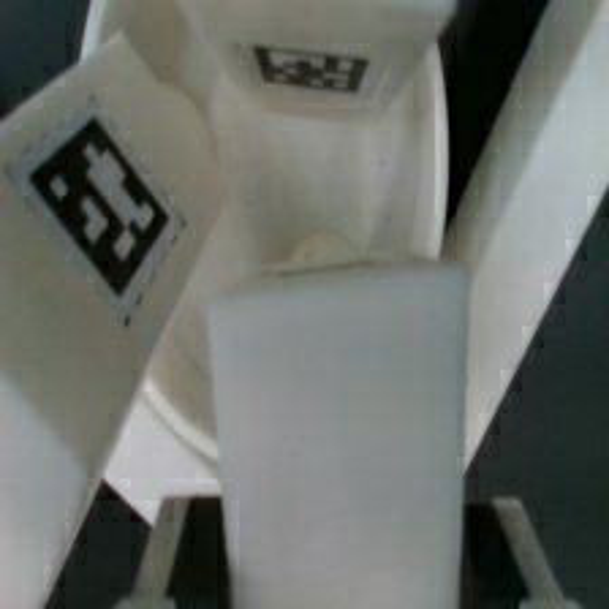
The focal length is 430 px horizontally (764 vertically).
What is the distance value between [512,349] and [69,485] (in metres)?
0.11

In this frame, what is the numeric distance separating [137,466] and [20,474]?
70mm

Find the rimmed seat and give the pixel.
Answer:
[205, 300]

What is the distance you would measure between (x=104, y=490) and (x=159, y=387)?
2.39 inches

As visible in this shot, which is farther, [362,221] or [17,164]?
[362,221]

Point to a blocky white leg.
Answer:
(341, 409)

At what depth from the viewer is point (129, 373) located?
79 millimetres

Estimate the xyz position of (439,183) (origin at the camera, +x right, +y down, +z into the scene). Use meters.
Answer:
(0.037, -0.019, 0.123)

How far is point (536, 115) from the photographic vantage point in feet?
0.38

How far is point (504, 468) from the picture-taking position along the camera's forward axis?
16.4 cm

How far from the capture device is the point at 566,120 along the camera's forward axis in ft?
0.36

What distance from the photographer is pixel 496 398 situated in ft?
0.41

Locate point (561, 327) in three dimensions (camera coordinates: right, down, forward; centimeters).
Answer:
(8.9, 0.6, 15.3)

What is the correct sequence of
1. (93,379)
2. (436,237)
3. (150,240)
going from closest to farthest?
(93,379) → (150,240) → (436,237)

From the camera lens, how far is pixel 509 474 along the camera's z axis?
164 millimetres

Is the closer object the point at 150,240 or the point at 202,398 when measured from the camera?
the point at 150,240

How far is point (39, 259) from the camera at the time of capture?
0.07m

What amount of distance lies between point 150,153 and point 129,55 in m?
0.02

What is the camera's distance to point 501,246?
4.60 inches
